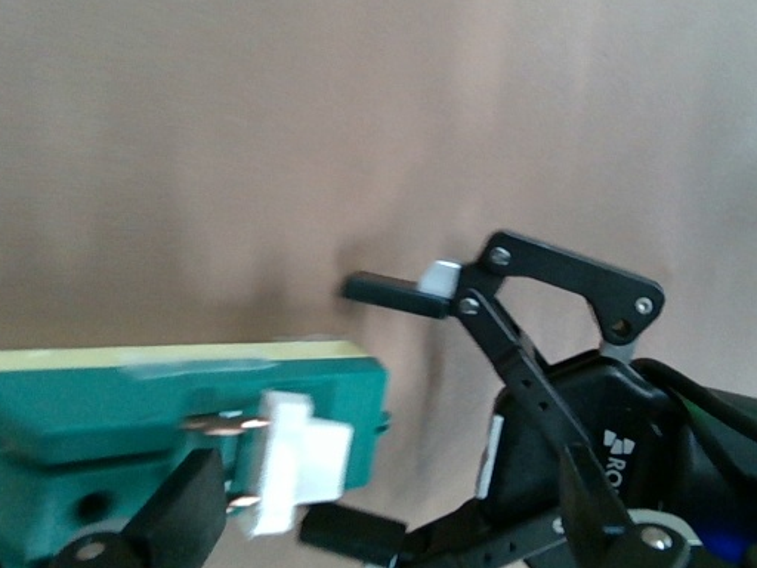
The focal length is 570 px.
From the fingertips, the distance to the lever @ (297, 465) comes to three centimetres.
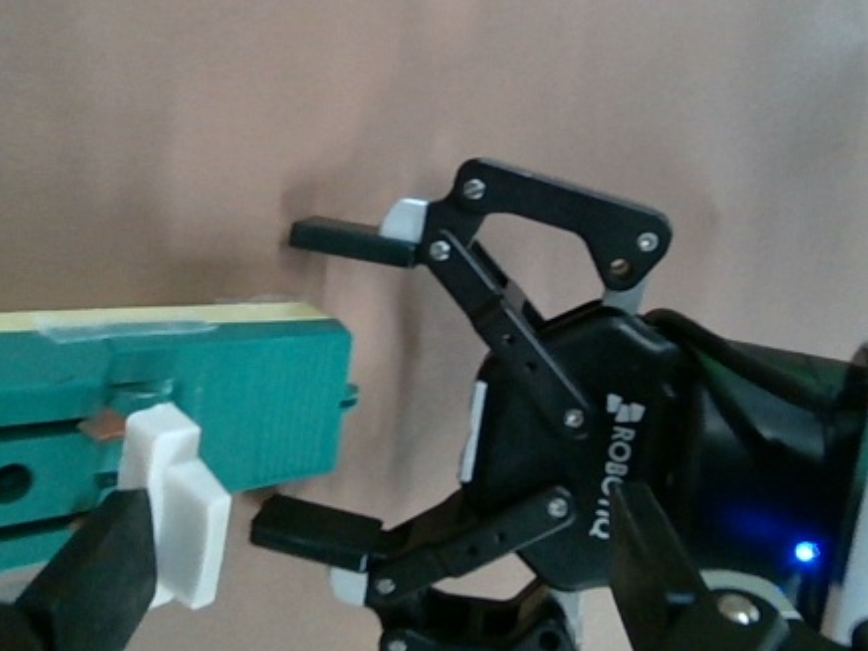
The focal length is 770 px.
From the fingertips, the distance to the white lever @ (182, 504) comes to four centimetres.
